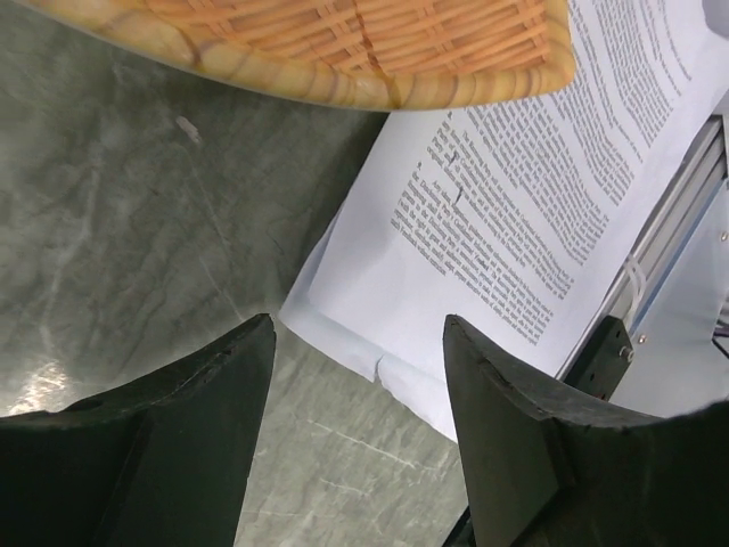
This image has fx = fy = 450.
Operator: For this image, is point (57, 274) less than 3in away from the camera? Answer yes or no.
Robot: no
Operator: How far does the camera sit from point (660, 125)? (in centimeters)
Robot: I'd estimate 30.7cm.
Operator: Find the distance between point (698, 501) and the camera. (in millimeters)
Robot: About 37mm.
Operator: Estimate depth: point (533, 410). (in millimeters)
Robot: The camera is 73mm from point (533, 410).
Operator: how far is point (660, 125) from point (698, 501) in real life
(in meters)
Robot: roughly 0.342m
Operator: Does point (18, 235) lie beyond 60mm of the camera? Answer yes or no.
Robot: yes
